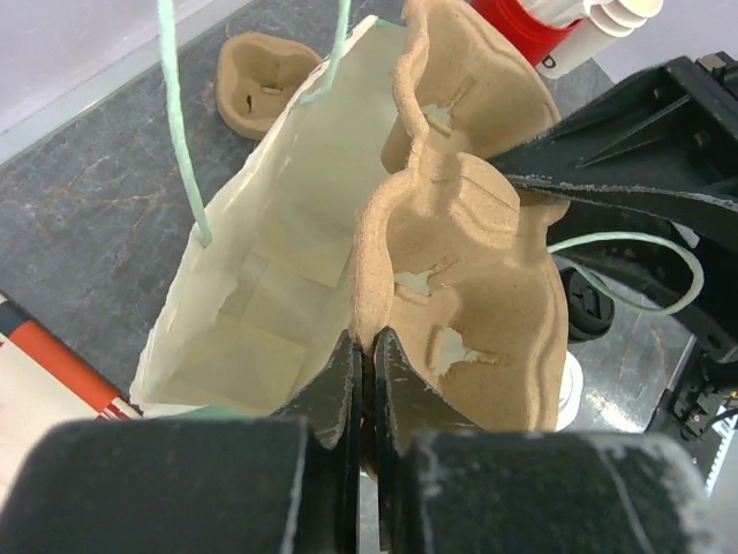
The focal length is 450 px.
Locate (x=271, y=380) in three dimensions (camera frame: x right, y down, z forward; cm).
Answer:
(-9.7, 9.4, 42.0)

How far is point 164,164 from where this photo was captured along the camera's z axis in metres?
0.436

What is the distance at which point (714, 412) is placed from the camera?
611mm

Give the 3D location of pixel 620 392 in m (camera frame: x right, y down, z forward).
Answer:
(0.316, 0.147, 0.577)

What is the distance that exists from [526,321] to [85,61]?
1.536ft

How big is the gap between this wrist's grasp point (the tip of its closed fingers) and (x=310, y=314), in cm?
30.0

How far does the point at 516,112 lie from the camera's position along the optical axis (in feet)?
0.746

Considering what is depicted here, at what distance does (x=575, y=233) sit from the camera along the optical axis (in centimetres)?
21.9

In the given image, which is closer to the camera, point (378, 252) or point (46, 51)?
point (378, 252)

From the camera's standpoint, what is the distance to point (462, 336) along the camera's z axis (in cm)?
20.2

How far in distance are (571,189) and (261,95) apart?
381mm

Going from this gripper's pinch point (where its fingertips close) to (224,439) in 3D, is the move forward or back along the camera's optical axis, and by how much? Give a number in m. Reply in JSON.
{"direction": "back", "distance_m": 0.117}

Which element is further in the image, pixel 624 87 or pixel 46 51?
pixel 46 51

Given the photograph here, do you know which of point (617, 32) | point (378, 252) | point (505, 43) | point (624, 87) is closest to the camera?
point (378, 252)

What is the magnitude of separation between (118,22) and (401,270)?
1.359ft

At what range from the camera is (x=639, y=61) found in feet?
2.247

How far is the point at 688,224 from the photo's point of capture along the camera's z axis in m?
0.162

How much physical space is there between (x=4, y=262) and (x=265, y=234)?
0.710 ft

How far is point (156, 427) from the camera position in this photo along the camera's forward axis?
0.033m

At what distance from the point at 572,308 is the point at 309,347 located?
29.4cm

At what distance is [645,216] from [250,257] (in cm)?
32.9

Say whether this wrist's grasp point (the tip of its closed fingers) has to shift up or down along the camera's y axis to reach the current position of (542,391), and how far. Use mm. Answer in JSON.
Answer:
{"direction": "down", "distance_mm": 25}

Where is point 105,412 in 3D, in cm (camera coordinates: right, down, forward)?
(-22.1, 11.0, 36.7)

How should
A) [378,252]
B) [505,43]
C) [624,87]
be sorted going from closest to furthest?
[378,252]
[624,87]
[505,43]

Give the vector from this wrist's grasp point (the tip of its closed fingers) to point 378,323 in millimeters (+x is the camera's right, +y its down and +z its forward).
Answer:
(3, -5, -14)

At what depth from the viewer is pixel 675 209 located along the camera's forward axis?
0.529 ft
